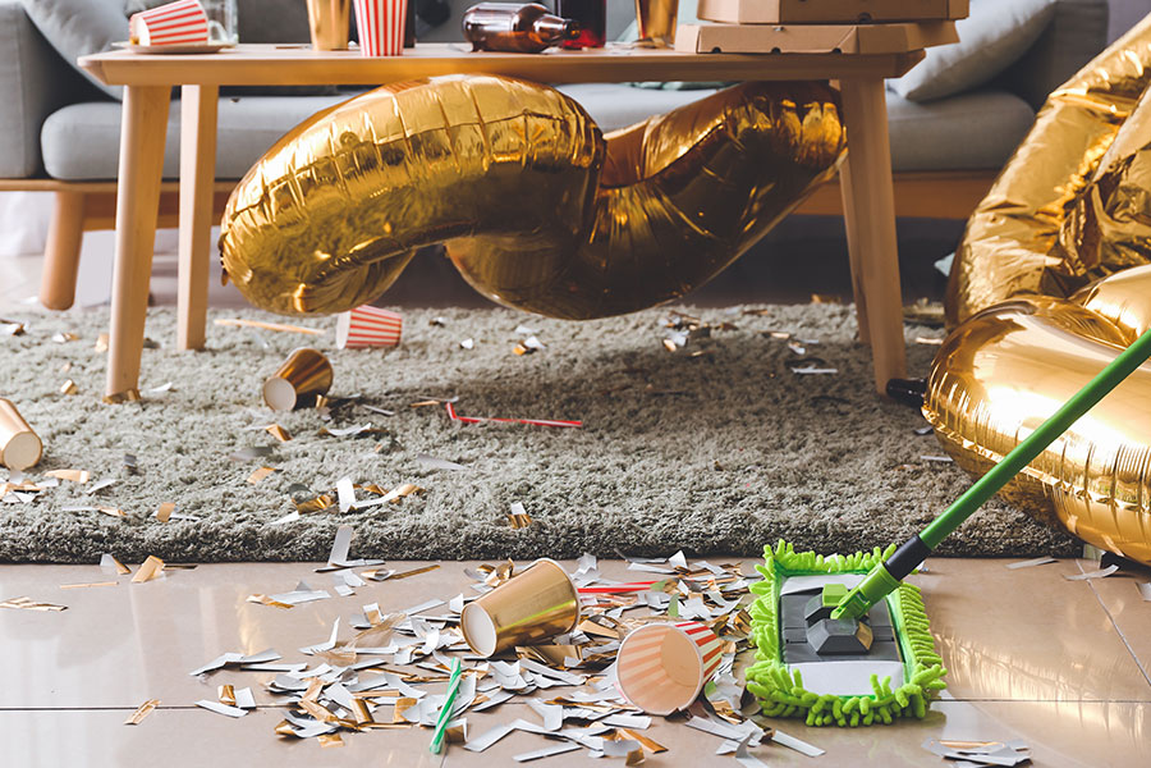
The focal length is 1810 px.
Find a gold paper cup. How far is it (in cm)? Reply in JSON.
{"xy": [522, 609], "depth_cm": 148.9}
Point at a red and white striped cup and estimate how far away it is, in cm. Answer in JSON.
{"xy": [666, 664], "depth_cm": 143.2}
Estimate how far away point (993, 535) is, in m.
1.664
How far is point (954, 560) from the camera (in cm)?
165.3
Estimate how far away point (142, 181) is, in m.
2.008
